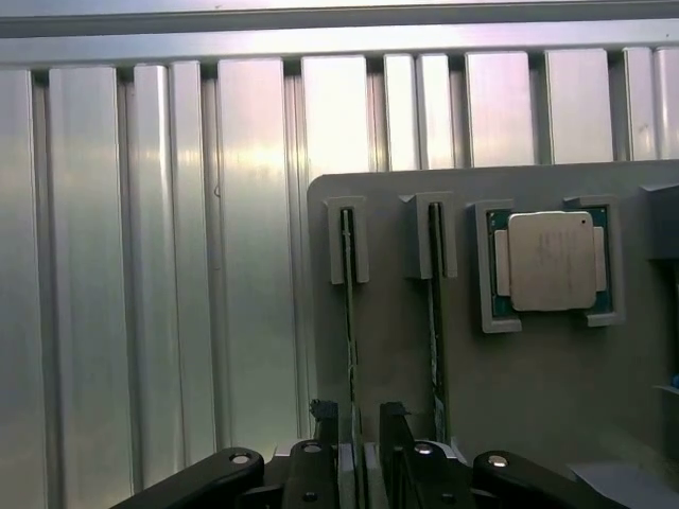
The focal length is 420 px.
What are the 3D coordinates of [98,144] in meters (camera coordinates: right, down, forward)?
(-0.114, -0.054, 0.196)

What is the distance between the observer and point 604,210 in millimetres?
184

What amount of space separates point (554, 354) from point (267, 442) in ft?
0.459

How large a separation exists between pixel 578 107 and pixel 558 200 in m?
0.050

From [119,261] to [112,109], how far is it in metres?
0.072

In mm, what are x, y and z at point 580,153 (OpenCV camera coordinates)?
(118, -52, 202)

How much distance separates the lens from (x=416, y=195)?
17.1 centimetres

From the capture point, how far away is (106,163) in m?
0.196

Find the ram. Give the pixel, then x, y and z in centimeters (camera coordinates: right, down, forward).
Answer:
(349, 308), at (0.4, 2.0, 17.1)

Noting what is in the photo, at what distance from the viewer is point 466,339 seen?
0.626 feet

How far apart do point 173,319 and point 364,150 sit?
4.76 inches

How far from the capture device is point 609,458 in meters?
0.194

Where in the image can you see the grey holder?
(530, 425)

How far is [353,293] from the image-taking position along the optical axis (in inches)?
7.48

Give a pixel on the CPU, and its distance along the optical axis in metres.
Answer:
(552,260), 0.180 metres

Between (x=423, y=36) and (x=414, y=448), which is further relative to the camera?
(x=423, y=36)

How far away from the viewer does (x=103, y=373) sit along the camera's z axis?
194mm

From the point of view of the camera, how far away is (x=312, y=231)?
0.194 m
